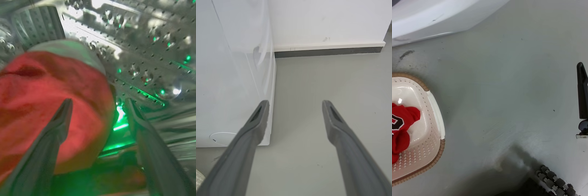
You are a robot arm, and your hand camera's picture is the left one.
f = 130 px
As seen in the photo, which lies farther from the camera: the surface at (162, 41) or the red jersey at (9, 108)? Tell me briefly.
My answer is the surface at (162, 41).

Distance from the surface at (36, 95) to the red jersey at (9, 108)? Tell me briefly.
~3.9 cm

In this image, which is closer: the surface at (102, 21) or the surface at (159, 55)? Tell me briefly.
The surface at (159, 55) is closer.

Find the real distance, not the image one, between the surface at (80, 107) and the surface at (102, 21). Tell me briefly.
Best guess: 17.8 cm.

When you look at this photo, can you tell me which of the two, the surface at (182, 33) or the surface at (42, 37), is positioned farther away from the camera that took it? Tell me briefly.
the surface at (42, 37)

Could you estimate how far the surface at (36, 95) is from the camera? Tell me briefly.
The surface at (36, 95) sits about 18.1 cm away.

